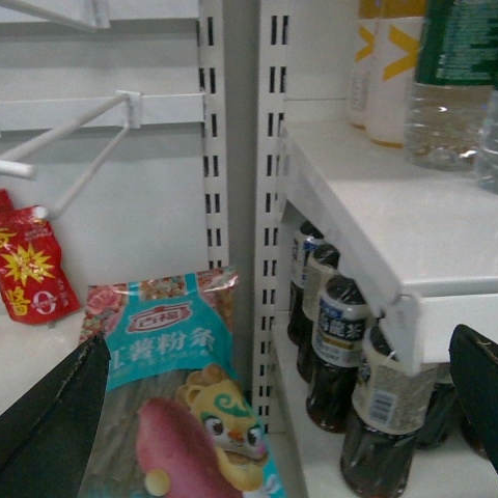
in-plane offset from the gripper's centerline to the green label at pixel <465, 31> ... 14.0 cm to the right and 6.2 cm up.
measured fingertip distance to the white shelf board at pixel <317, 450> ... 39.1 cm.
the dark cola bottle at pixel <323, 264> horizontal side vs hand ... Right.
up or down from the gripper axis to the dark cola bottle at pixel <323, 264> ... Down.
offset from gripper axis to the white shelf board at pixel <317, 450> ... 7.8 cm to the right and 32.8 cm down.
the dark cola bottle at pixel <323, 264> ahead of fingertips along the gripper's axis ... 30.0 cm.
